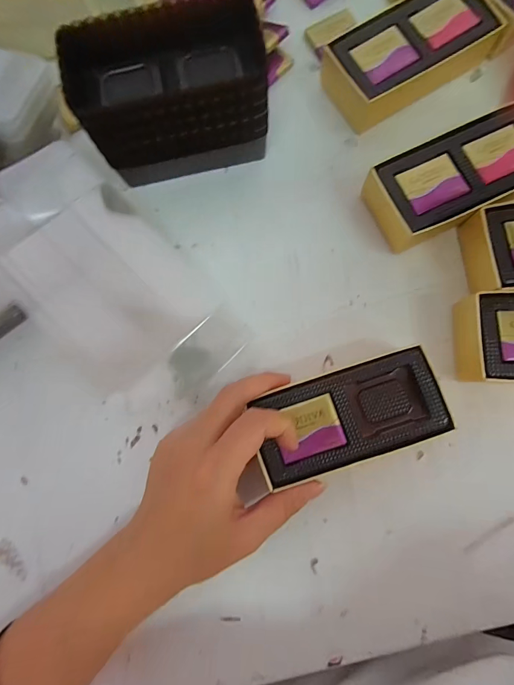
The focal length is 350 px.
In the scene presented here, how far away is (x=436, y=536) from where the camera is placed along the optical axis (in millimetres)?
223

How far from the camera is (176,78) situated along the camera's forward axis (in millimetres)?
214

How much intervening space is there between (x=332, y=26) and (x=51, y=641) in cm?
45.0

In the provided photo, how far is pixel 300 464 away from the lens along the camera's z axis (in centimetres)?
20.8

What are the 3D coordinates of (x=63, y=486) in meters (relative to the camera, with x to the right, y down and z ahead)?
(-0.134, 0.100, 0.244)

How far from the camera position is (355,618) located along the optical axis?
21.9 centimetres

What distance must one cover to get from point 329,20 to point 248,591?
42.6 centimetres

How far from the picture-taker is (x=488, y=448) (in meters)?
0.23

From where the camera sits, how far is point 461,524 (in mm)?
223

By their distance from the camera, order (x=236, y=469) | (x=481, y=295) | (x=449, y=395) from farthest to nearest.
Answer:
(x=449, y=395), (x=481, y=295), (x=236, y=469)

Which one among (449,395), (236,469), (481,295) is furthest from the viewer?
(449,395)

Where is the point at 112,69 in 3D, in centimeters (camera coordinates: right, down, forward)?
(-8.7, -16.5, 21.2)

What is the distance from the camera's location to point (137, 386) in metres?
0.24

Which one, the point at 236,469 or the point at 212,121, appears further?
the point at 212,121

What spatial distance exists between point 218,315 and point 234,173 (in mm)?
112

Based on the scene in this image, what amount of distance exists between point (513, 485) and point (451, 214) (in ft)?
0.59

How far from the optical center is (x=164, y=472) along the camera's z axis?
20.6cm

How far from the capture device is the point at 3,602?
0.752 ft

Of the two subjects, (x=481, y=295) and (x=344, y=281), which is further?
(x=344, y=281)

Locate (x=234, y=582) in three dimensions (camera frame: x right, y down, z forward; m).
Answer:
(-0.014, 0.155, 0.225)

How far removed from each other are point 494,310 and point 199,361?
0.19m

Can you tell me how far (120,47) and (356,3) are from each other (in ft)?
0.66

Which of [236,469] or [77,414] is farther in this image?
[77,414]
